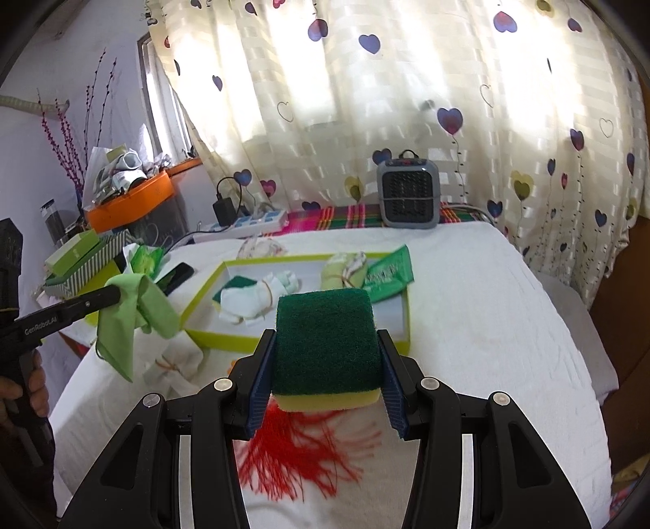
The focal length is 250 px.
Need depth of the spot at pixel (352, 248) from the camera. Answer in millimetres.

Around 424 millimetres.

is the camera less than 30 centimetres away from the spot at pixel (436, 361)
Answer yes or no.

yes

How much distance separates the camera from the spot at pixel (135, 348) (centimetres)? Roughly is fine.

30 centimetres, roughly.

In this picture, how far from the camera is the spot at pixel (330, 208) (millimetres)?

620 millimetres.

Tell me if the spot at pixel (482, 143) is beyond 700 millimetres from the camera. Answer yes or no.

no

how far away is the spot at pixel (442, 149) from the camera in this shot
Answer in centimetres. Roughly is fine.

Approximately 48 centimetres.

